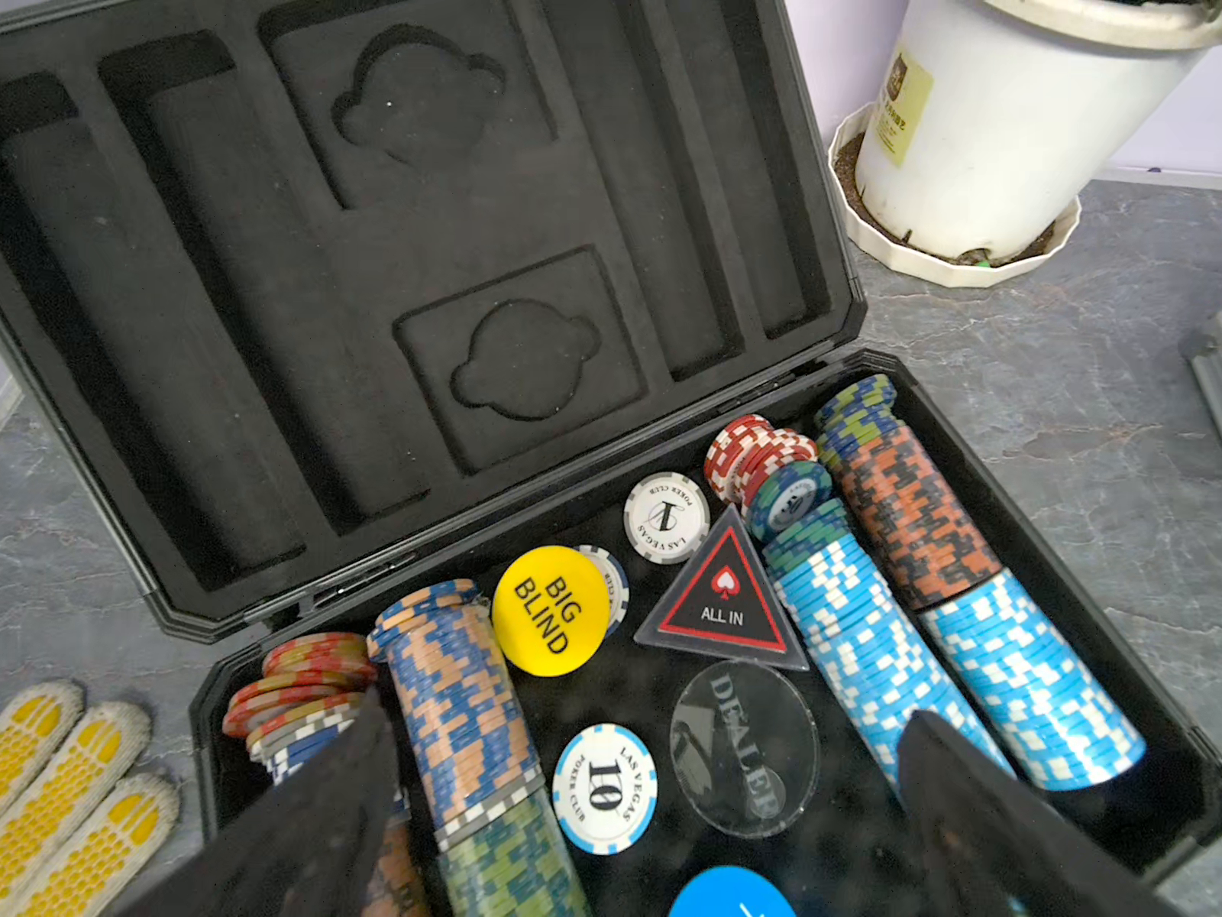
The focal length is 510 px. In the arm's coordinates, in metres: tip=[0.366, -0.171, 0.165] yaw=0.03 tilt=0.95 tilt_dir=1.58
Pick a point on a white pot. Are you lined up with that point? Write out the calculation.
White pot: at (1022, 87)
Where the gripper would land if lowered vertically: (622, 742)
Gap right in the picture ~ 0.194 m
Gap up in the picture ~ 0.263 m
Picture right, in the arm's axes = (cos(yaw), sin(yaw)) = (cos(0.03), sin(0.03)) = (1.000, 0.030)
Picture up, in the arm's axes = (-sin(yaw), cos(yaw)) = (-0.030, 1.000)
Move = gap right * picture right + gap up * picture up = 0.194 * (1.000, 0.030) + 0.263 * (-0.030, 1.000) = (0.186, 0.269) m
Target = tip + move = (0.366, -0.171) + (0.186, 0.269) = (0.552, 0.098) m
Distance to move = sqrt(0.186**2 + 0.269**2) = 0.327 m
Lined up (within 0.02 m)? 0.327 >= 0.02, so no
